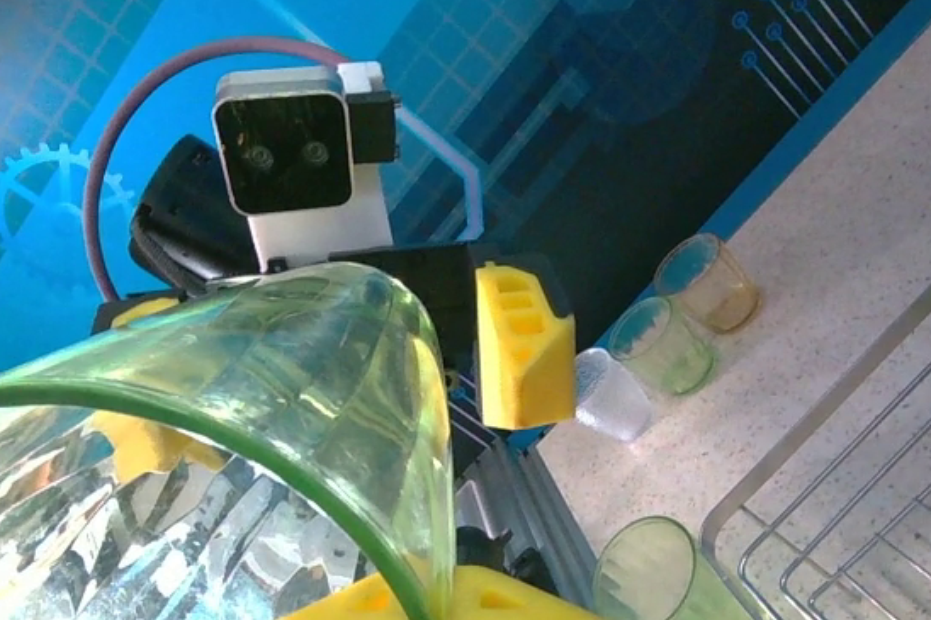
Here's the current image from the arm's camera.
width of the cup @ x=699, y=276 (millimetres)? No need to be exact. Digits only.
Answer: 60
Figure out the length of the cup @ x=699, y=276. Give it in millimetres. No need to be exact. Digits only.
Answer: 98
How far is the dish rack from where the picture was taken (millimetres)? No need to be exact. Digits only.
Answer: 434
Work out how far the cup @ x=699, y=276 is from the camera's viewpoint. Give it in millimetres. No need to be exact. Digits only.
Answer: 611
